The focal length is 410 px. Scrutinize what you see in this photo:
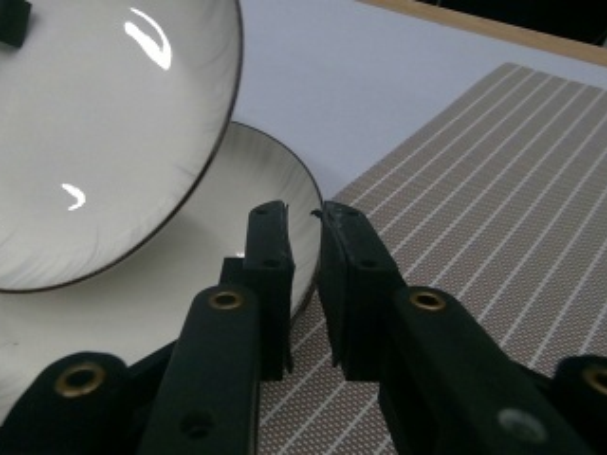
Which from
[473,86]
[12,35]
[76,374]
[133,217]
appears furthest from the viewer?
[473,86]

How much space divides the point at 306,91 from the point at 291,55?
2.67 inches

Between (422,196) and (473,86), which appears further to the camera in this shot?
(473,86)

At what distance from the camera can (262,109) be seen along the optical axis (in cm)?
31.3

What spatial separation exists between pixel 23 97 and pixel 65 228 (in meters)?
0.08

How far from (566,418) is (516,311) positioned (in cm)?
15.3

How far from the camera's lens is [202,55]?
0.17 metres

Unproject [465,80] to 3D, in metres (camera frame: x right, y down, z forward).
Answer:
(0.131, -0.120, 0.346)

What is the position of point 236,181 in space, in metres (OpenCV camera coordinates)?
(-0.038, -0.026, 0.230)

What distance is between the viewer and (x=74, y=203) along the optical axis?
0.569 ft

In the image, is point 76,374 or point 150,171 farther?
point 150,171

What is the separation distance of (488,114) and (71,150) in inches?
10.90

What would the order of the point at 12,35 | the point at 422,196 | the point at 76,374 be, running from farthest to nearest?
the point at 422,196
the point at 12,35
the point at 76,374

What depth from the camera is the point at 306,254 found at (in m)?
0.18

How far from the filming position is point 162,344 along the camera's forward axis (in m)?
0.17

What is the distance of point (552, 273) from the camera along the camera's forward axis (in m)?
0.21

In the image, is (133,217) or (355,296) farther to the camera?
(133,217)

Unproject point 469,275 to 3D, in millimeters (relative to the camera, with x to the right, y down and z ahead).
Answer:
(82, 24, 211)

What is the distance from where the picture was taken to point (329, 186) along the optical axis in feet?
0.83

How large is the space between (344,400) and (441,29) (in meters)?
0.39

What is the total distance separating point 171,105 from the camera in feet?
0.58

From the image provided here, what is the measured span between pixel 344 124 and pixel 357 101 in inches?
1.34

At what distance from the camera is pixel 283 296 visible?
7.8 centimetres
